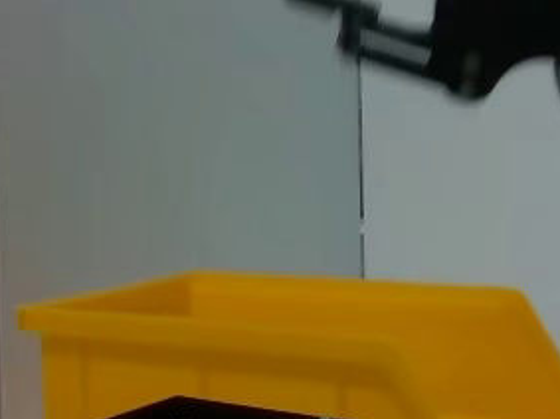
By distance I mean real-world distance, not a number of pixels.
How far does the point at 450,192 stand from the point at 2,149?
0.417 m

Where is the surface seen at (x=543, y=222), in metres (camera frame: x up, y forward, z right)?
(-0.009, 0.913, 0.196)

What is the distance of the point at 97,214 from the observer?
701 mm

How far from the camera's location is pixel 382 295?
58.6 cm

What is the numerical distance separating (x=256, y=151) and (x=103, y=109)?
0.166 metres

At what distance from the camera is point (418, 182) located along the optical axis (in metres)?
0.955

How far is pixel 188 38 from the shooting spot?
772 millimetres

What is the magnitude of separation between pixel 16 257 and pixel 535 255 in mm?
431

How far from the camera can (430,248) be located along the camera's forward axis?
955mm

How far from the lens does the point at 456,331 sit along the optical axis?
1.865ft

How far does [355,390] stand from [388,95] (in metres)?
0.532

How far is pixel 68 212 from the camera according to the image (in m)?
0.680

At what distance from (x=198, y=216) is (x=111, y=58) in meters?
0.132

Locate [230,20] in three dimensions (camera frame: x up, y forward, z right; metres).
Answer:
(0.128, 0.811, -0.033)

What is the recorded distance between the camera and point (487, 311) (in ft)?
1.841

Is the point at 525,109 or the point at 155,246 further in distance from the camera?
the point at 525,109

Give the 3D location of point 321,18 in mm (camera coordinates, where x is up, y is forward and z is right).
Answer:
(145, 914, 32)

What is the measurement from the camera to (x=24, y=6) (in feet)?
2.118

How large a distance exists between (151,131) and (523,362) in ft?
0.951
